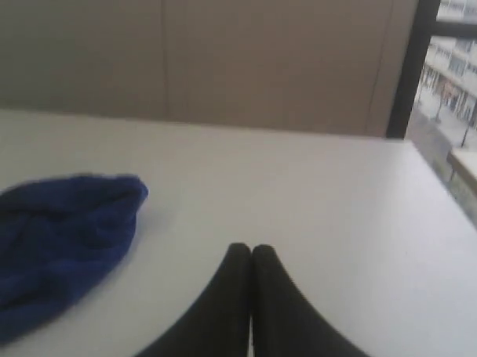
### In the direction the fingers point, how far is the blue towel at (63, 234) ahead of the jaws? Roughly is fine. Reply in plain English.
Looking down the gripper's axis, the fingertips are behind the blue towel at (63, 234) by 25 cm.

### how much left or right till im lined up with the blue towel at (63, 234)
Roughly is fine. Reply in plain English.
Laterally, the blue towel at (63, 234) lies away from the gripper tips by 19 cm left.

